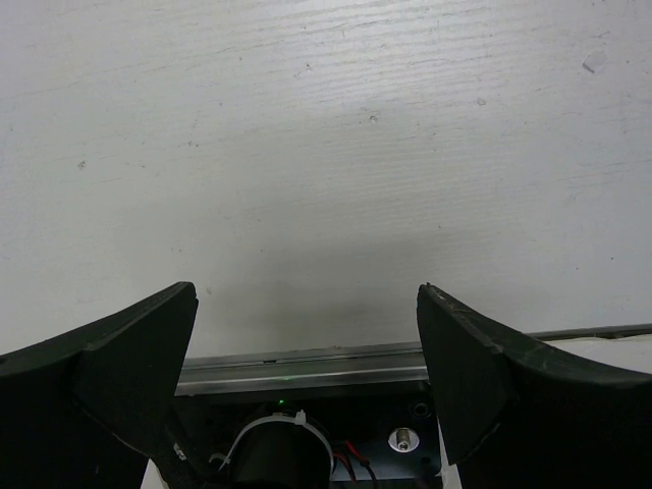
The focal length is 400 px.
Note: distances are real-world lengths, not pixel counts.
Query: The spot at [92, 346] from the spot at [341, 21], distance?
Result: About 18.0cm apart.
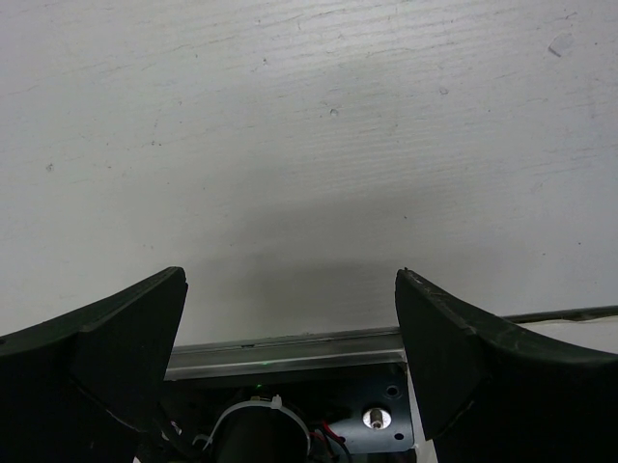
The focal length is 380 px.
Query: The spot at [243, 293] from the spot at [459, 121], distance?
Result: About 15.5cm apart.
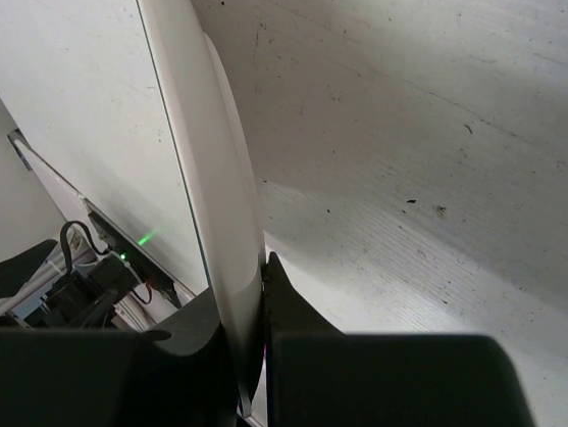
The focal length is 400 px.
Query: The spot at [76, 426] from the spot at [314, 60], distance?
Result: About 13.3cm apart.
